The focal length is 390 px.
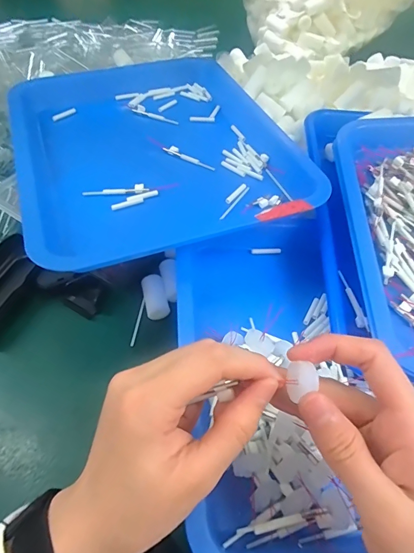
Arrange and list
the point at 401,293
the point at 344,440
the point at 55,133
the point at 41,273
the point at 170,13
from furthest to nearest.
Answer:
the point at 170,13, the point at 55,133, the point at 41,273, the point at 401,293, the point at 344,440

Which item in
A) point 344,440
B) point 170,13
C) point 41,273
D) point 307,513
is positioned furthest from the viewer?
point 170,13

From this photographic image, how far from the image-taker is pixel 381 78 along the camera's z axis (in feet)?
1.558

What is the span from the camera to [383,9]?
2.042ft

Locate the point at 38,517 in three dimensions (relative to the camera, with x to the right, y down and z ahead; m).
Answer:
(-0.082, 0.117, 0.194)

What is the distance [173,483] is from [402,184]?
12.93 inches

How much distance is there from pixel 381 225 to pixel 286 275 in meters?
0.100

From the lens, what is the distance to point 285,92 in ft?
1.621

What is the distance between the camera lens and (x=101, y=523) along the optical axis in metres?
0.177

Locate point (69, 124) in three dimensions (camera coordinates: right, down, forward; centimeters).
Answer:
(-16.3, -18.0, 46.1)

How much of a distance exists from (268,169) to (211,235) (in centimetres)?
10.2

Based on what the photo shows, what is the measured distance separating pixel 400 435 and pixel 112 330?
0.260m

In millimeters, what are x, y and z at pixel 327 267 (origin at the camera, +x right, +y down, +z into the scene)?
(102, -8, 327)

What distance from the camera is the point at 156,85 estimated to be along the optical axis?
0.517m

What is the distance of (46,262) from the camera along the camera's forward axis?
0.292 metres

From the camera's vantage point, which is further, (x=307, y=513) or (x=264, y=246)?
(x=264, y=246)

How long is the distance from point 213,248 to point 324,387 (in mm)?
198

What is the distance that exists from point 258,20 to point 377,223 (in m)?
0.499

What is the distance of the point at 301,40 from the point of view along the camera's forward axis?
2.047 feet

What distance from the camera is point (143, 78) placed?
51.0 cm

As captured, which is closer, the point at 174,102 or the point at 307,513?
the point at 307,513

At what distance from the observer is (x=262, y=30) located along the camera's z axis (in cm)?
64.3
